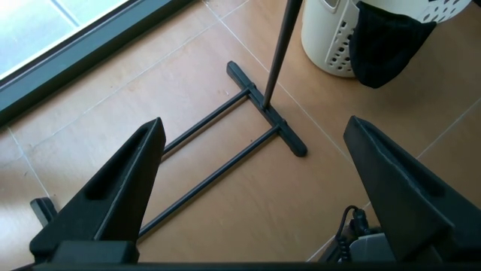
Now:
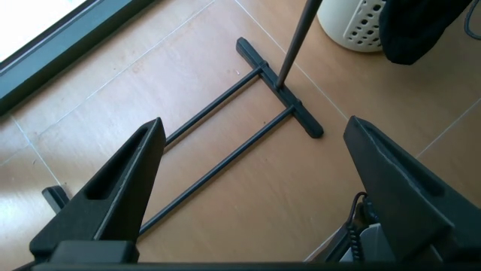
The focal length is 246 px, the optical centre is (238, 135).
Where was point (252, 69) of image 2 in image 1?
[240, 90]
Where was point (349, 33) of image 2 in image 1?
[329, 59]
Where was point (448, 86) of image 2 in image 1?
[423, 111]
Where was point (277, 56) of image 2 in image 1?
[265, 78]
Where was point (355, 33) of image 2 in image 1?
[334, 59]
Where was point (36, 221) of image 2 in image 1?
[21, 233]
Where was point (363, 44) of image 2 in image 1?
[343, 70]
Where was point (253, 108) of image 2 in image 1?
[241, 126]
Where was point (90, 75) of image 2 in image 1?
[88, 92]
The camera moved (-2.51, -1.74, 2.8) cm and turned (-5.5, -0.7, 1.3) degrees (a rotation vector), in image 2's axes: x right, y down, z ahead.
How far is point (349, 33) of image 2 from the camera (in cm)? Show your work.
In image 1: (329, 59)
Lens distortion: small
Without the rotation = (329, 59) rotated by (5.5, 0.7, -1.3) degrees = (334, 30)
Disparity in x = 334 - 349 = -15 px
Pixels from centre = 334 - 238 = 96 px
Depth = (focal length · move right - pixels from centre · move ahead) / disparity = (246 · (-2.51) - 96 · 2.8) / (-15) = (-617.46 - 268.8) / (-15) = -886.26 / (-15) = 59.1 cm
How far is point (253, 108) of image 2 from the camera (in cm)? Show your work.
In image 1: (241, 126)
Lens distortion: small
Without the rotation = (241, 126) rotated by (5.5, 0.7, -1.3) degrees = (244, 102)
Disparity in x = 244 - 253 = -9 px, too small to triangulate
Estimated depth ≈ 64.9 cm
